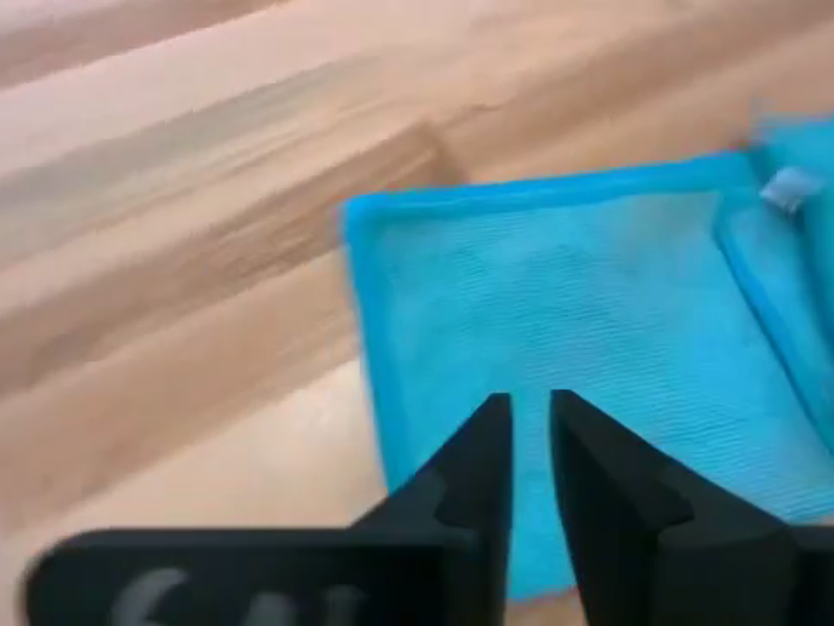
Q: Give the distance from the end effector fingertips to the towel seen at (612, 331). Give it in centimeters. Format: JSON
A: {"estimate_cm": 11.3}
